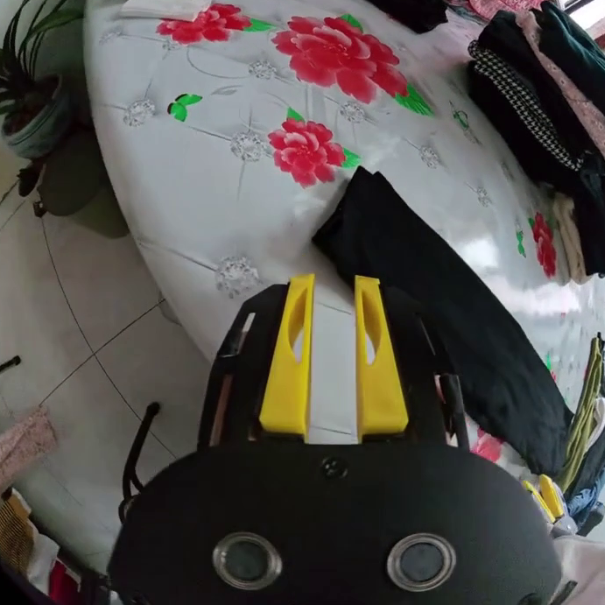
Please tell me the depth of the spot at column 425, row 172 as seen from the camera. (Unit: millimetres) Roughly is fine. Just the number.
251

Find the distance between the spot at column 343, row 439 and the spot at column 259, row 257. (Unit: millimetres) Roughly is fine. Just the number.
183

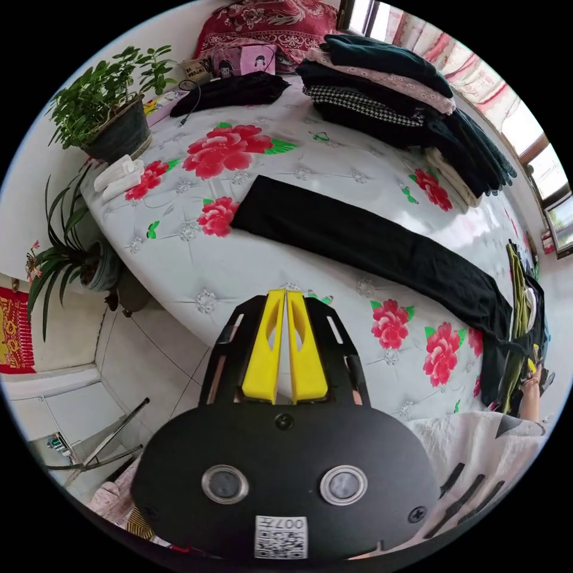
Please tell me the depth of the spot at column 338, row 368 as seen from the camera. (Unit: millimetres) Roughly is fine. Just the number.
69

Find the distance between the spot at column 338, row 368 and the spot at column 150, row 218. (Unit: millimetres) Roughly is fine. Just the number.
367

